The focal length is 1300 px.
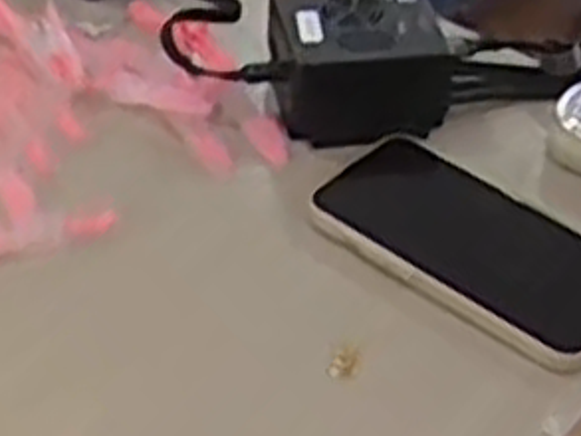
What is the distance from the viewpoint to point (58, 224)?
1.825 ft

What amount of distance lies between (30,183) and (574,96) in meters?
0.251

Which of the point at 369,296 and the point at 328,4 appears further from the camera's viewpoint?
the point at 328,4

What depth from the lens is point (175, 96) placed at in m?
0.622

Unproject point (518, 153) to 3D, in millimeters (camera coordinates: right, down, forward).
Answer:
(107, -30, 604)

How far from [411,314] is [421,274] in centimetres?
1.7

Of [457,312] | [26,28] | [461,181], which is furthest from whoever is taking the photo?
[26,28]

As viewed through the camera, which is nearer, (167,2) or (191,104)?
(191,104)

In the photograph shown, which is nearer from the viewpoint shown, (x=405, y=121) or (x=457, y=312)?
(x=457, y=312)

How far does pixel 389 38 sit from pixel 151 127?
4.68 inches

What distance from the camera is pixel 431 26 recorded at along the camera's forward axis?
60.5 cm

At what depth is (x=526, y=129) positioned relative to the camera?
62.0 centimetres

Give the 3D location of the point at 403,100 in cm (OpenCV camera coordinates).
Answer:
(5.3, -5.5, 60.7)

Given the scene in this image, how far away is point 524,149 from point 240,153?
0.133 m

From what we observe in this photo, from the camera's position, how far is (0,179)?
58.4 cm

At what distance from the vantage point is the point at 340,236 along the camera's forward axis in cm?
55.7

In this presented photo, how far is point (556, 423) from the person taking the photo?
0.487 m

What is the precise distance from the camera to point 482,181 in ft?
1.931

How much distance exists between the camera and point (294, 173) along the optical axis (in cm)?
59.4

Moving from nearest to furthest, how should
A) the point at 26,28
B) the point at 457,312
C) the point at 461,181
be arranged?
the point at 457,312
the point at 461,181
the point at 26,28

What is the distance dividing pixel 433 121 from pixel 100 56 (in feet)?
0.546

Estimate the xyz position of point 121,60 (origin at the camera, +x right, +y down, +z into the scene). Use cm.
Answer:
(-8.2, -7.7, 65.1)
